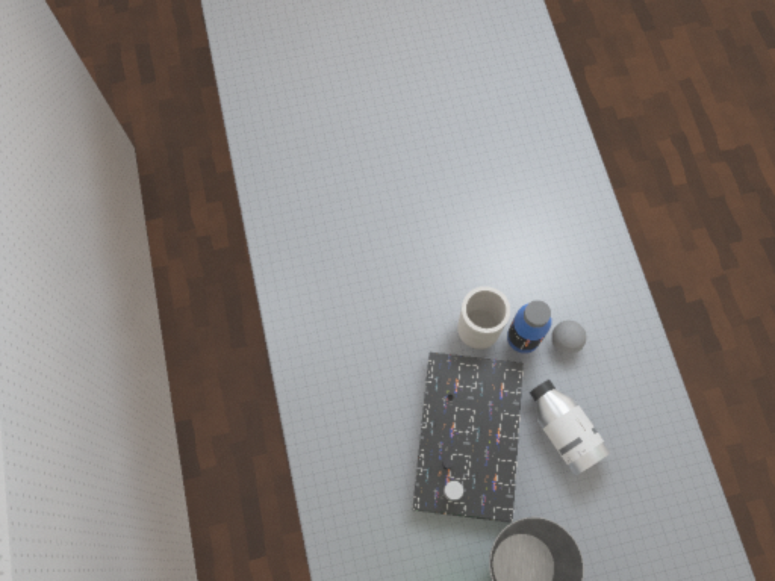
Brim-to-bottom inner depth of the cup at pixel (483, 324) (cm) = 7.4 cm
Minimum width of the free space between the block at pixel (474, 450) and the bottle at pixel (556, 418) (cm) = 0.9 cm
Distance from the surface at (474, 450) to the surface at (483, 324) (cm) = 16.4 cm
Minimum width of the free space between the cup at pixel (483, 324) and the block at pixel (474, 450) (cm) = 1.7 cm
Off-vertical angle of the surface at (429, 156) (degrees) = 90°
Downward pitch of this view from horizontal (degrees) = 71°
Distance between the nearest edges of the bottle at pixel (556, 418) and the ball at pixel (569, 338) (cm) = 4.1 cm
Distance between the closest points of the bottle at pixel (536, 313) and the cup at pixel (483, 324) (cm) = 0.7 cm
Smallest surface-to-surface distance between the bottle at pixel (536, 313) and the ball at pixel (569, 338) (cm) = 1.0 cm
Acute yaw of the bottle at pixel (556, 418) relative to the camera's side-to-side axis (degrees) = 58°
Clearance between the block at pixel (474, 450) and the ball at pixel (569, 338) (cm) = 4.6 cm
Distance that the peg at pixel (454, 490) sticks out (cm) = 2.2 cm
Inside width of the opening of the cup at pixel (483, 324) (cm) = 4.8 cm
